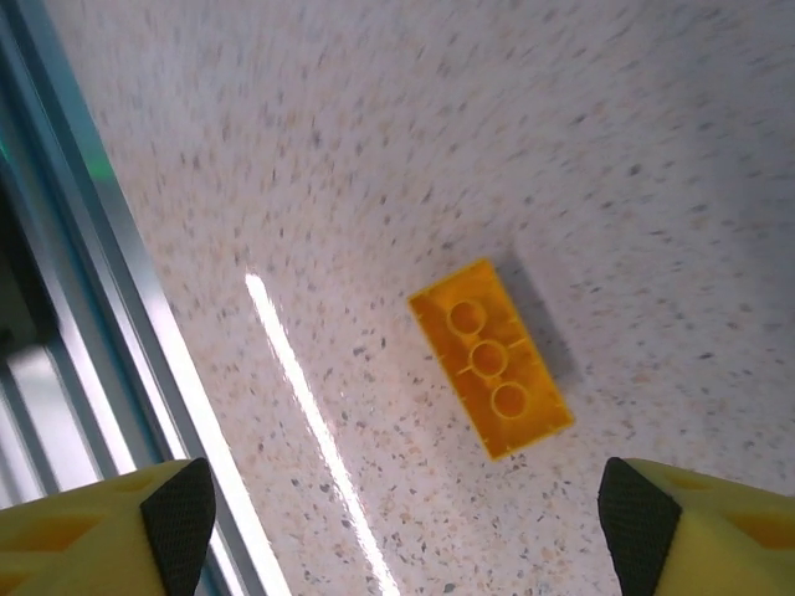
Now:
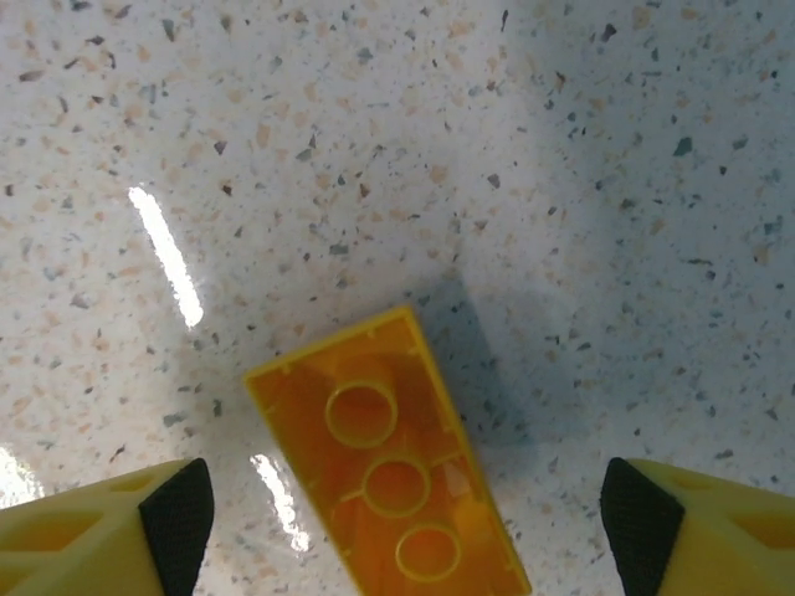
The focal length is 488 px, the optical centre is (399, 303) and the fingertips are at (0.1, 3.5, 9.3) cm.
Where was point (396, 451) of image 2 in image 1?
[487, 338]
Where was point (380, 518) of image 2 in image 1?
[482, 380]
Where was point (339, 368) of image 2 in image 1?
[454, 292]
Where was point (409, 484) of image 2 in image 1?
[496, 358]
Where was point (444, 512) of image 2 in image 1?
[516, 375]
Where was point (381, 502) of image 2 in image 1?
[481, 369]
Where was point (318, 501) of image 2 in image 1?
[447, 367]
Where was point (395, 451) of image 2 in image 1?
[487, 338]
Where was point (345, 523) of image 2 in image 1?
[463, 383]
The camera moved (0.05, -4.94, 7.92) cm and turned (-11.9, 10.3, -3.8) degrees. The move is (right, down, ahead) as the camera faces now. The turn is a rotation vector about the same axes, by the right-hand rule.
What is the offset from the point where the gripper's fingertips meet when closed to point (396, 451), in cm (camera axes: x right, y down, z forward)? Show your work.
Match in image 1: (487, 338)
Lens distortion: small
Without the rotation = (487, 338) rotated by (11.9, -10.3, 3.8) degrees = (399, 239)
Shift in y = 239 − 451 = -212 px
Pixels from centre = 239 − 303 = -64 px
Depth = (focal length × move down − pixels from centre × move ahead) / shift = (488 × (-4.94) − (-64) × 7.92) / (-212) = (-2410.72 − (-506.88)) / (-212) = -1903.84 / (-212) = 9.0 cm
Right of the camera = (x − centre x) × depth / focal length = (396 − 399) × 9.0 / 488 = -0.1 cm
Down from the camera = (y − centre y) × depth / focal length = (451 − 303) × 9.0 / 488 = 2.7 cm
From the fingertips = (right, down, depth) − fingertips = (-0.1, 2.7, 9.0) − (0.1, 3.5, 9.3) = (-0.2, -0.8, -0.3) cm
Is that point where the fingertips would close? yes
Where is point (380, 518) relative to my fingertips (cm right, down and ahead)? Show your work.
Match in image 1: (482, 380)
Lens distortion: small
Without the rotation = (482, 380) rotated by (11.9, -10.3, 3.8) degrees = (391, 280)
Shift in y = 280 − 518 = -238 px
Pixels from centre = 280 − 303 = -23 px
Depth = (focal length × move down − pixels from centre × move ahead) / shift = (488 × (-4.94) − (-23) × 7.92) / (-238) = (-2410.72 − (-182.16)) / (-238) = -2228.56 / (-238) = 9.4 cm
Right of the camera = (x − centre x) × depth / focal length = (380 − 399) × 9.4 / 488 = -0.4 cm
Down from the camera = (y − centre y) × depth / focal length = (518 − 303) × 9.4 / 488 = 4.1 cm
From the fingertips = (right, down, depth) − fingertips = (-0.4, 4.1, 9.4) − (0.1, 3.5, 9.3) = (-0.5, 0.6, 0.1) cm
Is that point where the fingertips would close? yes
